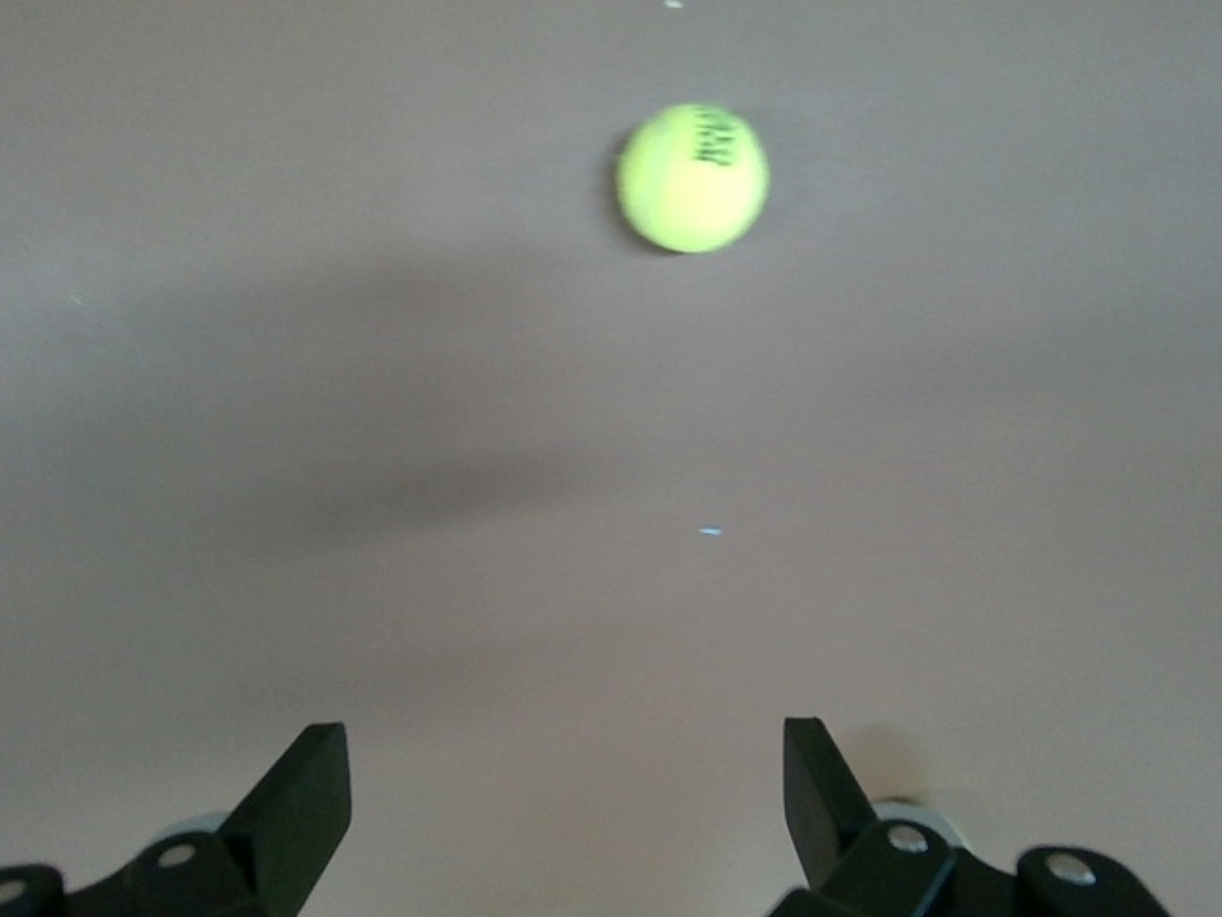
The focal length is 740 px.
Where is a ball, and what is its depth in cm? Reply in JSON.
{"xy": [692, 178], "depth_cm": 33.1}
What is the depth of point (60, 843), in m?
0.47
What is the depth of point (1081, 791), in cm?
53.0
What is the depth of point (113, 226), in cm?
36.9
